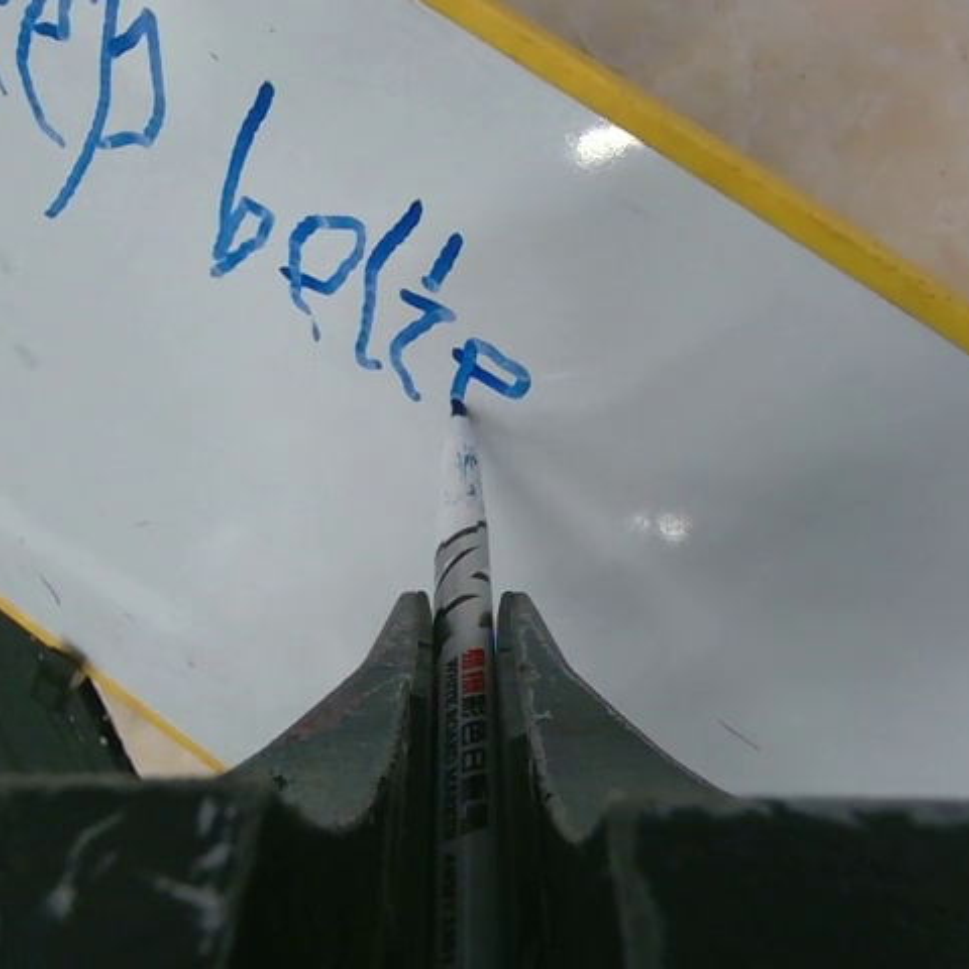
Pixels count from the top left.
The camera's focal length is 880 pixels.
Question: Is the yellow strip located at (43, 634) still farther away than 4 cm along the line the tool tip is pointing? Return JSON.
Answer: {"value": true}

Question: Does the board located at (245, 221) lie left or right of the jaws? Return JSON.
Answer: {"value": "left"}

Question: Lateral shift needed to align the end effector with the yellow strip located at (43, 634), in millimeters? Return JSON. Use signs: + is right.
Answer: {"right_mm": -169}

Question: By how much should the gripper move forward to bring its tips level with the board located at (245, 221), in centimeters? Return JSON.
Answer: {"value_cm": 8.7}

